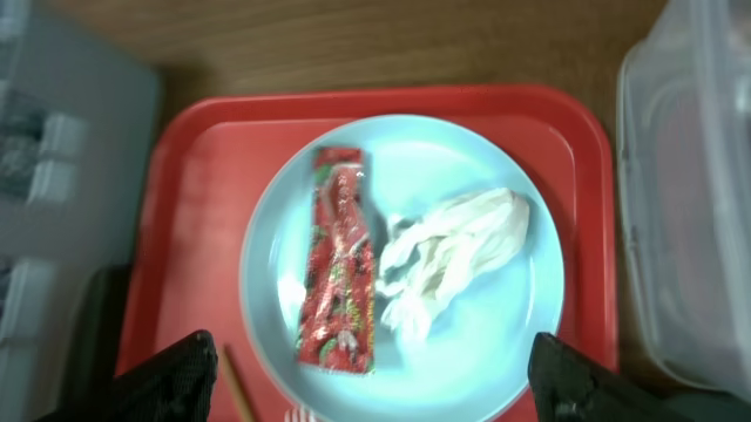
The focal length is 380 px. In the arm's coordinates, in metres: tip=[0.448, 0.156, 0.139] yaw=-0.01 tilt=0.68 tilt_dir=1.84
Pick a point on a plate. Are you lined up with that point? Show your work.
Plate: at (452, 379)
Spot straight below the gripper: (419, 320)
Offset right in the picture ≈ 0.017 m
Offset up in the picture ≈ -0.033 m
Picture right, in the arm's axes = (cos(yaw), sin(yaw)) = (cos(-0.01), sin(-0.01)) = (1.000, -0.010)
Picture up, in the arm's axes = (-sin(yaw), cos(yaw)) = (0.010, 1.000)
Move = offset right × picture right + offset up × picture up = 0.017 × (1.000, -0.010) + (-0.033) × (0.010, 1.000) = (0.017, -0.033) m
Goal = tip + move = (0.448, 0.156) + (0.017, -0.033) = (0.465, 0.123) m
Distance to move = √(0.017² + (-0.033)²) = 0.037 m
Lined up (within 0.02 m)? 0.037 ≥ 0.02, so no
